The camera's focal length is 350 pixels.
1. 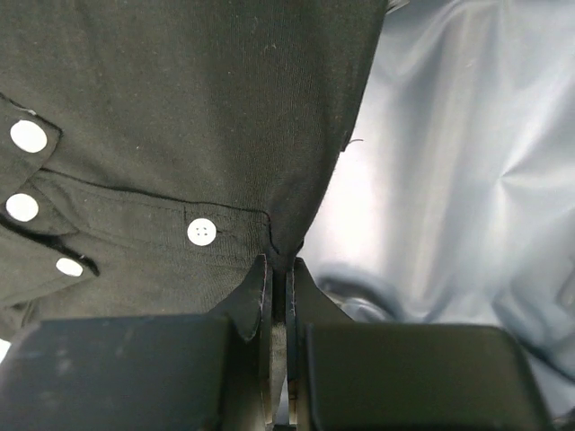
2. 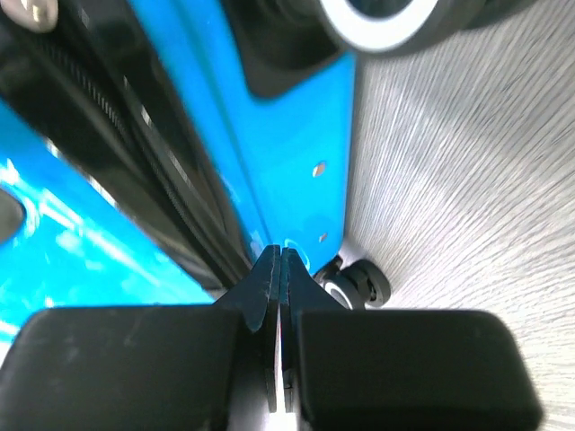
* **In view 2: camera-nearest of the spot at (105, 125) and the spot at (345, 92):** The spot at (105, 125).
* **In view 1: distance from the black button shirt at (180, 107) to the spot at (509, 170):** 0.25 m.
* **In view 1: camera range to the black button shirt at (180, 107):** 0.14 m.
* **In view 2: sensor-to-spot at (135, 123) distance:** 0.12 m.
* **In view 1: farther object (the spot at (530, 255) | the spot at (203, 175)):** The spot at (530, 255).
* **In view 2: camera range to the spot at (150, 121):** 0.12 m.
